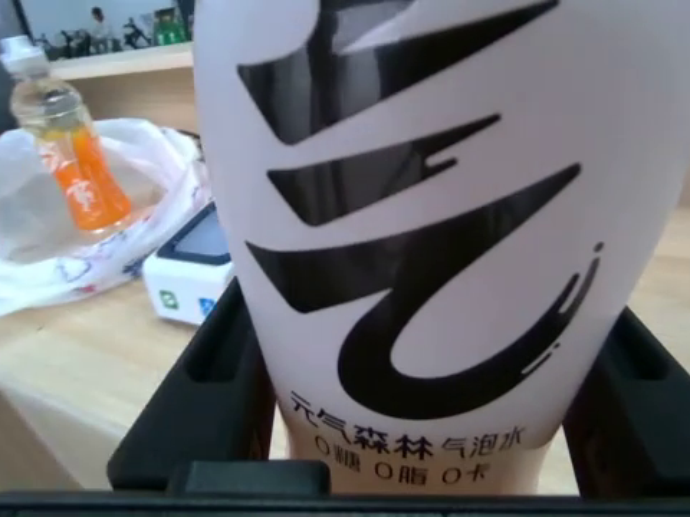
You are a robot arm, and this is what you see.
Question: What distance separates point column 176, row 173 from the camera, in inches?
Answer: It's about 24.9 inches away.

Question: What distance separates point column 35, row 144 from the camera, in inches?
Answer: It's about 22.4 inches away.

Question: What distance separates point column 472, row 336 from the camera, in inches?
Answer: It's about 2.5 inches away.

